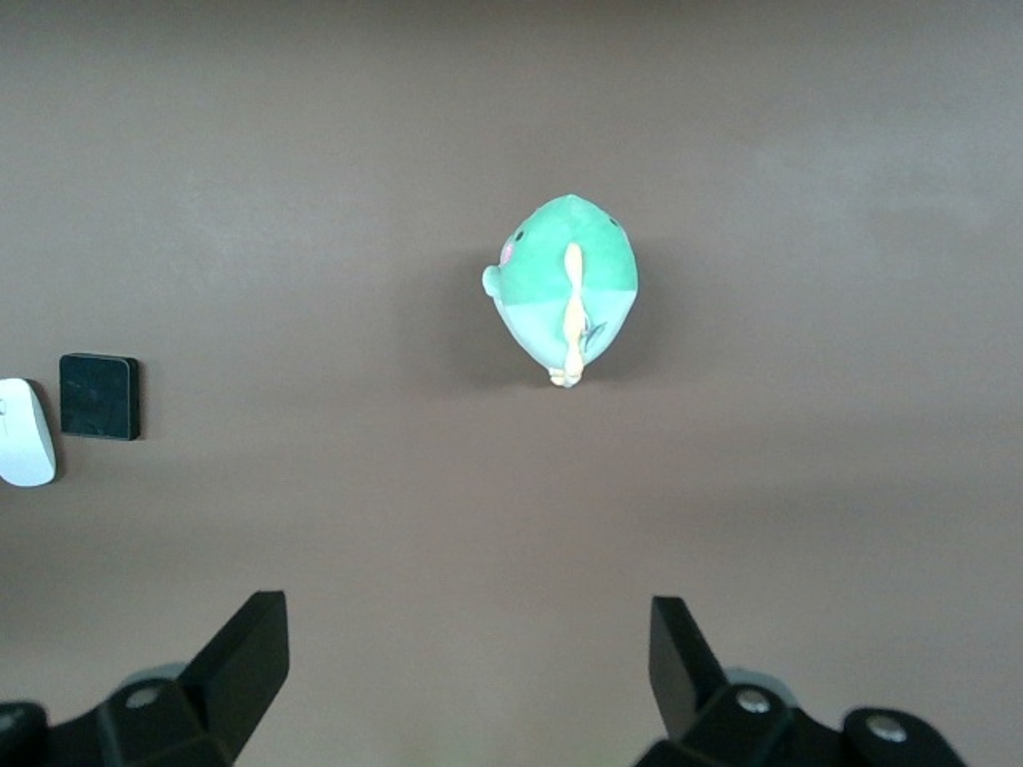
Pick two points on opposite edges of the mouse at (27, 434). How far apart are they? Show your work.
Actual size: about 11.1 cm
Opposite edges: (27, 382), (27, 486)
Size in the image = 486 - 382 = 104 px
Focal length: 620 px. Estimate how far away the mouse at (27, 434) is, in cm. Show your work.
Distance = focal length * actual size / size in the image = 620 * 11.1 / 104 = 66.2 cm
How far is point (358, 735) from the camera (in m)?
0.686
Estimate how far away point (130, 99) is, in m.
0.594
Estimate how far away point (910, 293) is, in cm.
60.1
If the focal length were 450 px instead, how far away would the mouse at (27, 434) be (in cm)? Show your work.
Distance = focal length * actual size / size in the image = 450 * 11.1 / 104 = 48.0 cm
